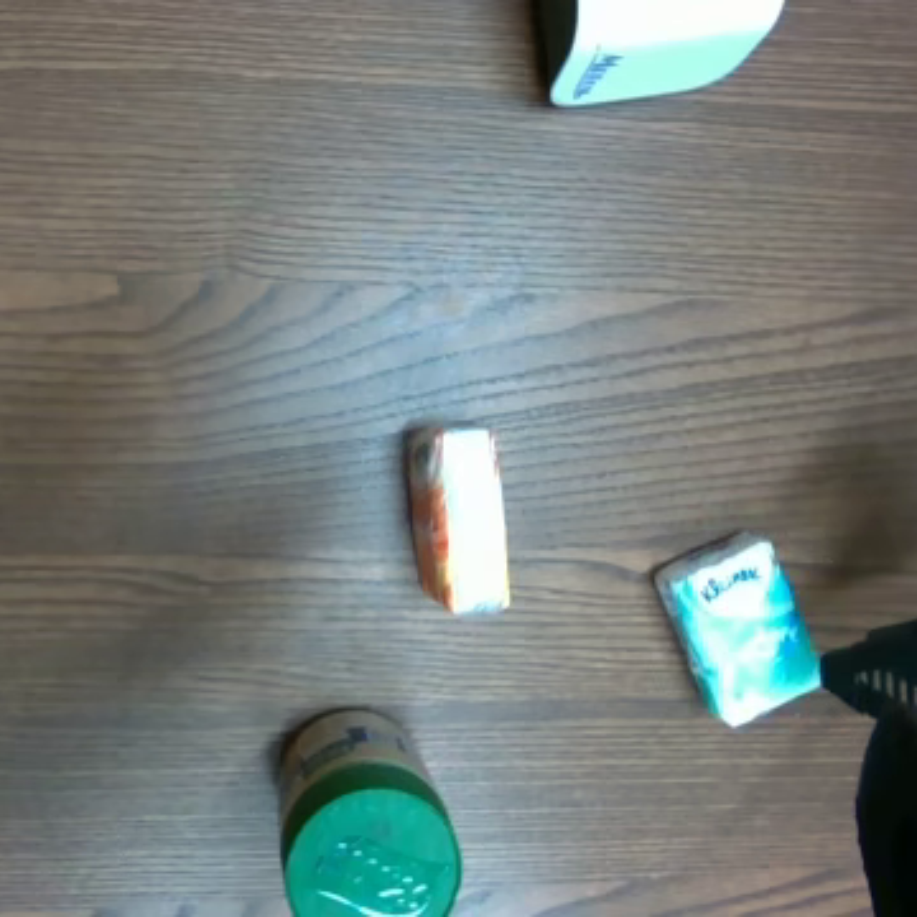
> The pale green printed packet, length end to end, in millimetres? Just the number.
78
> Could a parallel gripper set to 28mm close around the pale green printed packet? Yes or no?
no
